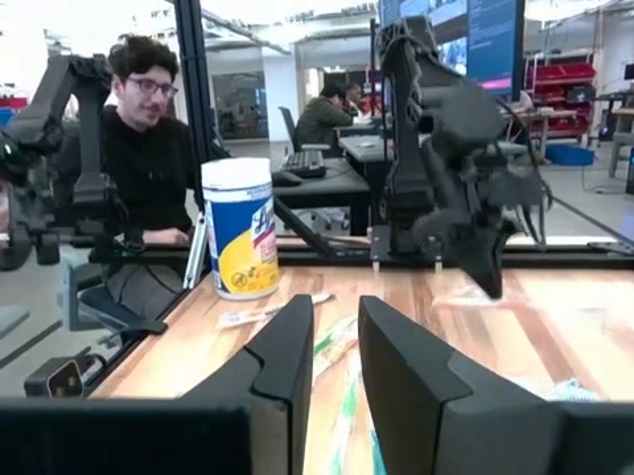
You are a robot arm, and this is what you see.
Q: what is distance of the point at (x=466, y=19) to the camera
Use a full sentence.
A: The point at (x=466, y=19) is at a depth of 106.8 centimeters.
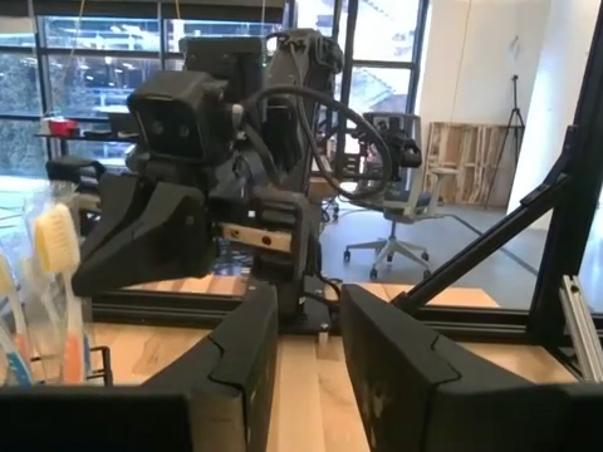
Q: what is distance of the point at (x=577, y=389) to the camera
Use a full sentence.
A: The point at (x=577, y=389) is at a depth of 3.7 centimeters.
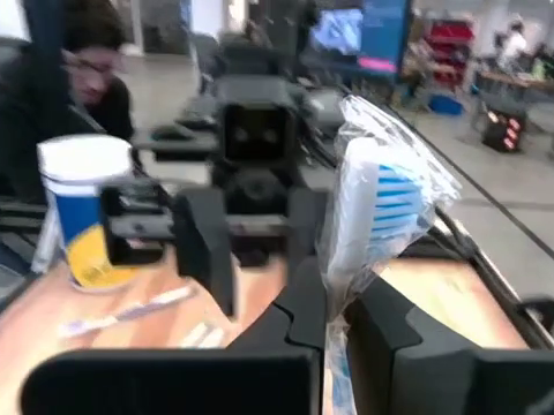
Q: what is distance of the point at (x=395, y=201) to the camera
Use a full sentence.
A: The point at (x=395, y=201) is at a depth of 7.8 centimeters.
